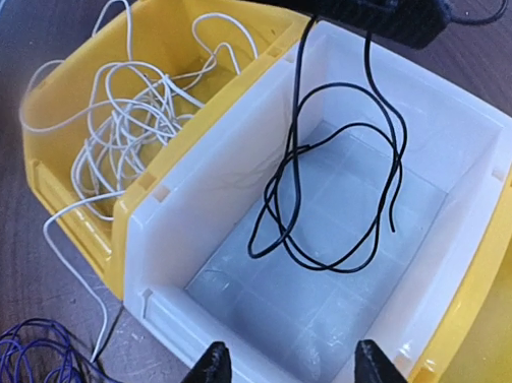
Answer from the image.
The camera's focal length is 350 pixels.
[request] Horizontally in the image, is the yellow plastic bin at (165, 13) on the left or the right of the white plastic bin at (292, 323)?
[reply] left
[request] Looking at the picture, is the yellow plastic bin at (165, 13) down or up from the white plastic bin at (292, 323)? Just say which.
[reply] up
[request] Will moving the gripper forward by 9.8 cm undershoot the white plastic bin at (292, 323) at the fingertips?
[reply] no
